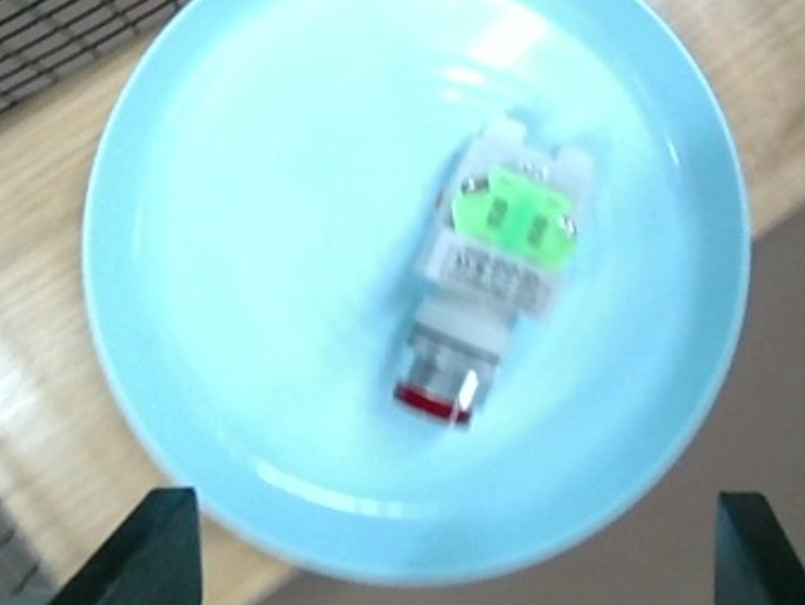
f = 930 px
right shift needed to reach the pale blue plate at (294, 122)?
No.

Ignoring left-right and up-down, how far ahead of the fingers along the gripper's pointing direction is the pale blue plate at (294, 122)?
Approximately 10.7 cm.

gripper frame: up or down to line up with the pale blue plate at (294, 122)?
Up.

